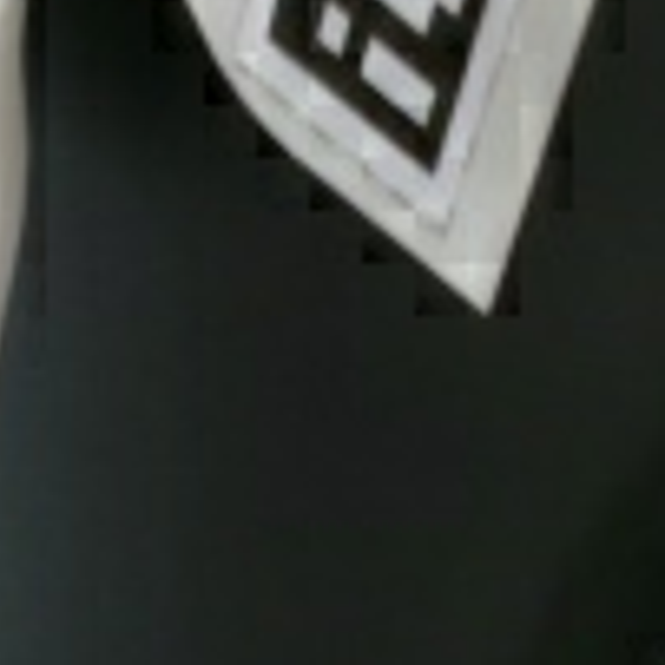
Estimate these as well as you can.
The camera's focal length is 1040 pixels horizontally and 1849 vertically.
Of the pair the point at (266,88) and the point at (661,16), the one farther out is the point at (661,16).
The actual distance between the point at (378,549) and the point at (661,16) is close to 6.4 cm.
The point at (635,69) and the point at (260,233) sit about 5.7 cm from each other.
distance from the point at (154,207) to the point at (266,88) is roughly 5.2 cm
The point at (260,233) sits 15.8 cm from the camera.
